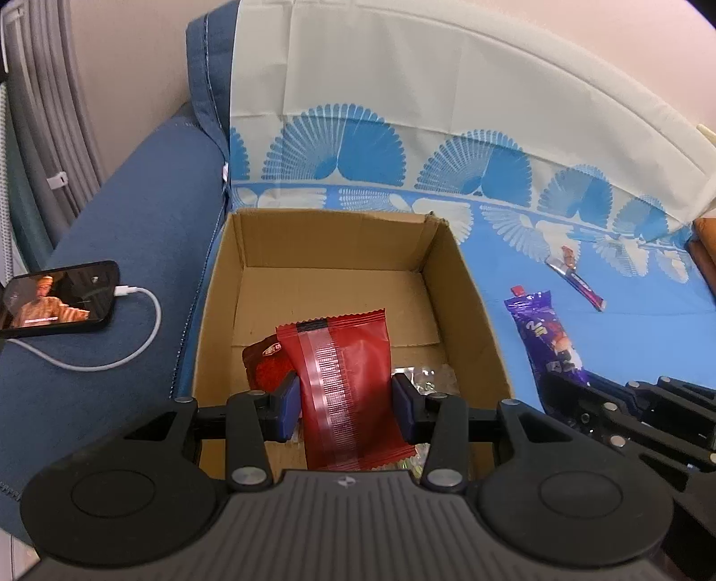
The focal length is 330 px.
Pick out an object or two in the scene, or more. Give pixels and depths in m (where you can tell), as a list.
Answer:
- clear wrapped snack [429,373]
- dark red packet [264,362]: 0.366 m
- open cardboard box [465,291]: 0.374 m
- translucent red snack packet [347,380]: 0.147 m
- phone [58,294]

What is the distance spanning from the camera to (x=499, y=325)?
1.587 ft

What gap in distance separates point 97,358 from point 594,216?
1.014m

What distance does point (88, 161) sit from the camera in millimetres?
646

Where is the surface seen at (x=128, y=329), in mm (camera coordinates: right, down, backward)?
(-201, 28, -253)

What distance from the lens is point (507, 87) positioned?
1.634 feet

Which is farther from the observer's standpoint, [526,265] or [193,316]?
[526,265]

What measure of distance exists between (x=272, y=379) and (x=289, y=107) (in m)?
0.456

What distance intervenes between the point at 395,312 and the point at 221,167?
15.01 inches

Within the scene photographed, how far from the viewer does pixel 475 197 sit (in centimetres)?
65.8

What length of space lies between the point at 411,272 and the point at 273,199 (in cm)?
31.0

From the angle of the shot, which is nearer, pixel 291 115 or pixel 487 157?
pixel 291 115

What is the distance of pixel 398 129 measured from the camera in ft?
1.825

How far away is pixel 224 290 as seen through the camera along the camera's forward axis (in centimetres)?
36.3

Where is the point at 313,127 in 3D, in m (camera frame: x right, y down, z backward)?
(-0.065, -0.309, -0.541)

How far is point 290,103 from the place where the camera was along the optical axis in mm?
507

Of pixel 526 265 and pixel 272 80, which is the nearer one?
pixel 272 80

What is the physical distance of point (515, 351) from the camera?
1.495 feet
